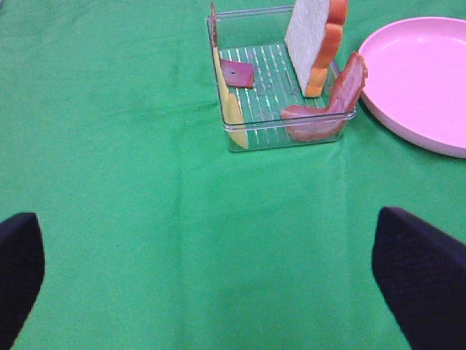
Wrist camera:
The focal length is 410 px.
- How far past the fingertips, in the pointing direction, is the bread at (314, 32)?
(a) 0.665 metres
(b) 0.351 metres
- (b)
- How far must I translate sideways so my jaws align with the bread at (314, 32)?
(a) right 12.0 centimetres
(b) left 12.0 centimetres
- (a)
